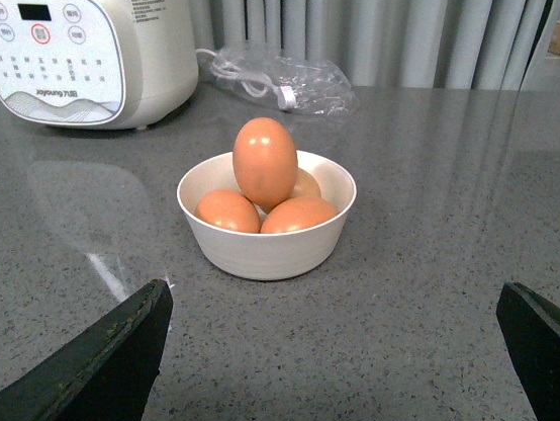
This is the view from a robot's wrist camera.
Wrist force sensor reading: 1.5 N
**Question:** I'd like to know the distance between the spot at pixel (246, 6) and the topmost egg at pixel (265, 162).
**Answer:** about 474 mm

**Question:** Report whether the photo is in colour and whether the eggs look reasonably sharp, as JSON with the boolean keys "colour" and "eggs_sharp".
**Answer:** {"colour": true, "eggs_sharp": true}

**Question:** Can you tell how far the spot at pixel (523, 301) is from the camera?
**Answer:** about 89 mm

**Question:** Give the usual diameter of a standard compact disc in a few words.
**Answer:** About 12 centimetres

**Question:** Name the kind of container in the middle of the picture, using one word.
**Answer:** Bowl

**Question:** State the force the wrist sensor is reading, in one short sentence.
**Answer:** The wrist sensor is reading 1.5 N.

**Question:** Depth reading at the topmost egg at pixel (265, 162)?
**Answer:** about 253 mm

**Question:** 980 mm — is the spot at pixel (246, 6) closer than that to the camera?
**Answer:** yep

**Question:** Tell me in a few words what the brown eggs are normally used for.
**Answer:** Cooking and eating

